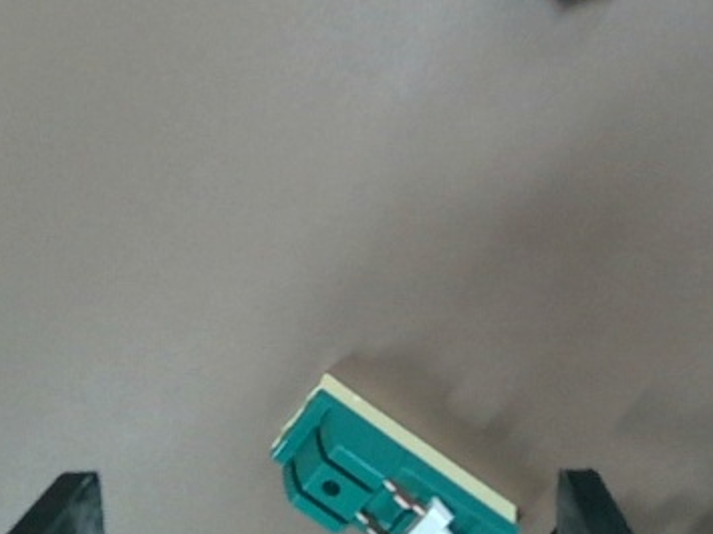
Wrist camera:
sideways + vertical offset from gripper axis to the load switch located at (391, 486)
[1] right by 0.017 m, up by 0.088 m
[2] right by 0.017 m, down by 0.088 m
[2]
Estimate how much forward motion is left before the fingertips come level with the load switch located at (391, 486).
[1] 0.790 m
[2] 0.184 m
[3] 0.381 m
[2]
